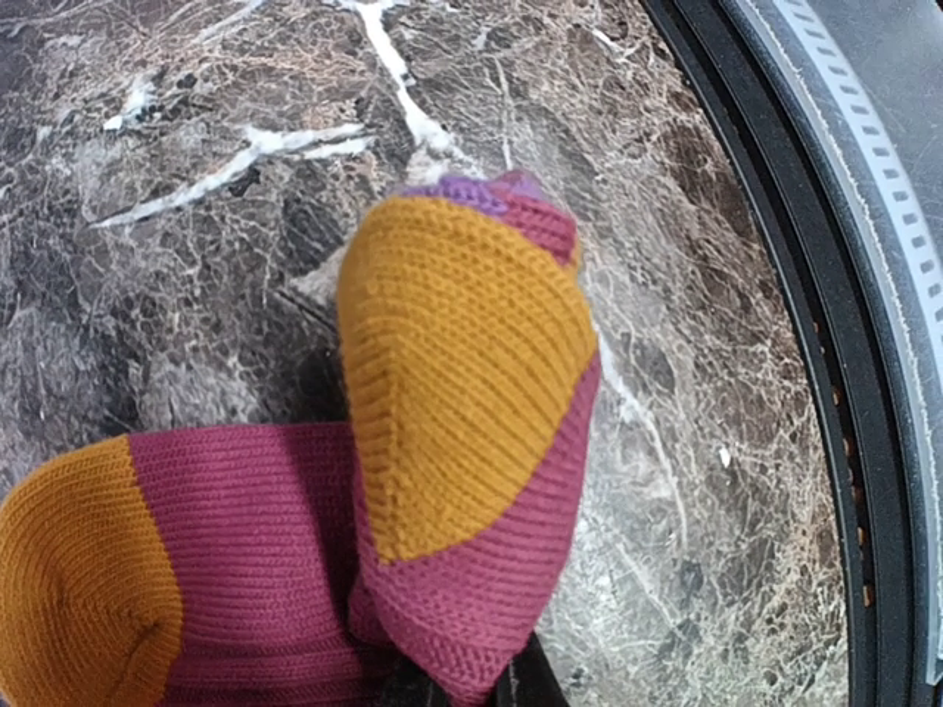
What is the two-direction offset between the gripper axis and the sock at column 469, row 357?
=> 0.1 inches left and 2.5 inches up
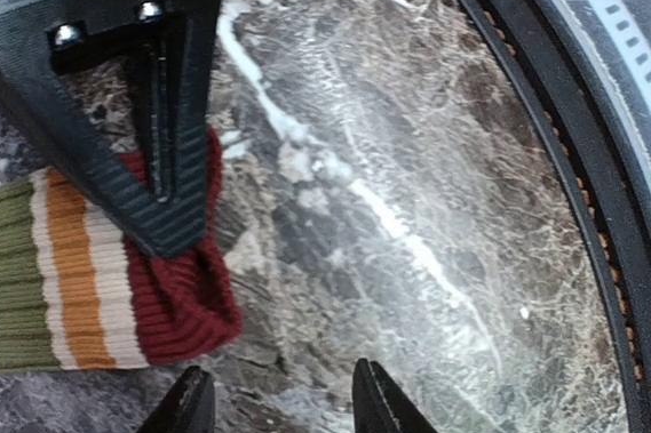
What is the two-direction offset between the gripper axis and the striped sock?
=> 3.3 inches left and 0.3 inches up
